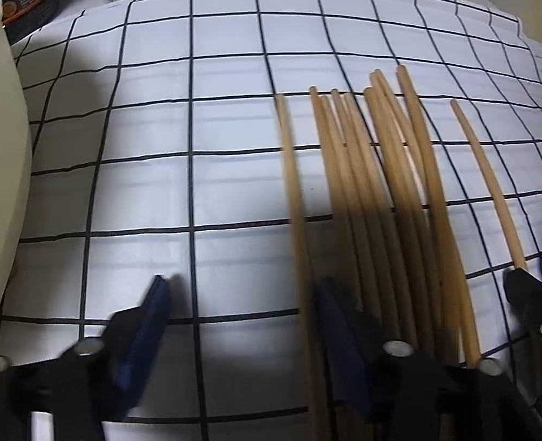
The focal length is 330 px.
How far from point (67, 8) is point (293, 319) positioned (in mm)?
337

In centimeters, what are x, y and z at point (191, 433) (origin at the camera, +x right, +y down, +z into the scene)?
(-2.7, 7.9, 10.1)

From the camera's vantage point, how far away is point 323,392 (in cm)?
11.3

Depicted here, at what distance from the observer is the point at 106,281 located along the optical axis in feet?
0.405

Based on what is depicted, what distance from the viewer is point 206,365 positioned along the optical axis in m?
0.114

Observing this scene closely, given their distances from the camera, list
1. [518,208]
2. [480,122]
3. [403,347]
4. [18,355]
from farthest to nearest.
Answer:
[480,122], [518,208], [18,355], [403,347]

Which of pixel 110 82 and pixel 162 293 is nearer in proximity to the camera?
pixel 162 293

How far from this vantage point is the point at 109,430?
96mm

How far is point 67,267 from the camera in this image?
124mm

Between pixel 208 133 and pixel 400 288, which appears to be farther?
pixel 208 133

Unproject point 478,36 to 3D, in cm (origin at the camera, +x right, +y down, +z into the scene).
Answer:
(19.7, -16.4, 22.7)

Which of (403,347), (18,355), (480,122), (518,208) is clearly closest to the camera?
(403,347)

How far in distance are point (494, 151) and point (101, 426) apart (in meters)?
0.234

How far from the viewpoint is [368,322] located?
9.2 centimetres

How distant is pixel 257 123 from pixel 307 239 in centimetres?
6.8

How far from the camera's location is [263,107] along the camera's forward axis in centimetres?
17.3

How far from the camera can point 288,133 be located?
0.165 meters

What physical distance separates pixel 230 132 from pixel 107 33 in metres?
0.129

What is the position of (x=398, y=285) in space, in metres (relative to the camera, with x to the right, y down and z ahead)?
(0.054, 0.028, 0.132)

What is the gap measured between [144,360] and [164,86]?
151 millimetres

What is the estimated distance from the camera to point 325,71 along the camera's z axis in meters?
0.190

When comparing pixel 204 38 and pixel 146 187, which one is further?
pixel 204 38

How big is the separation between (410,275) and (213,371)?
0.090 metres
